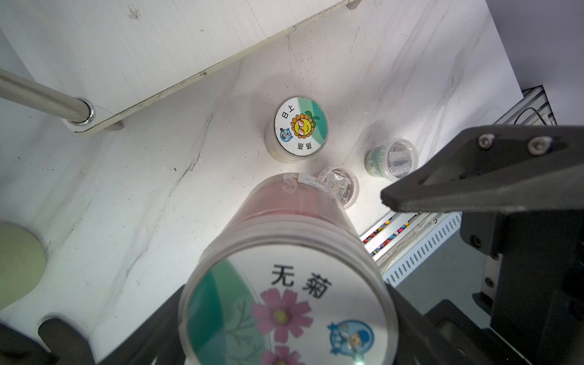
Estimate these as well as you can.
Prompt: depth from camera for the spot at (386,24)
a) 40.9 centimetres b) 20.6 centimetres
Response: a

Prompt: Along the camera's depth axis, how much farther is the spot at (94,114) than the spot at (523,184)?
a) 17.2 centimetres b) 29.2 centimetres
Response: a

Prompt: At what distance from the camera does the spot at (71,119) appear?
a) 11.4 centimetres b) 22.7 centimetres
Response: b

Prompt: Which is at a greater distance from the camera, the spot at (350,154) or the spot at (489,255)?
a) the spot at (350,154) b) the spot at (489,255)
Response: a

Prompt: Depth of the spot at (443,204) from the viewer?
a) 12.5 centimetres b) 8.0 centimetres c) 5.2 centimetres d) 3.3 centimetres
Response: b

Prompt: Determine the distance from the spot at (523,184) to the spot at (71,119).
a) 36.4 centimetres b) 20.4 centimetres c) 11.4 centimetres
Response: a

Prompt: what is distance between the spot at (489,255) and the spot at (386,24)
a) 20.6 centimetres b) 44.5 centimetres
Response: b

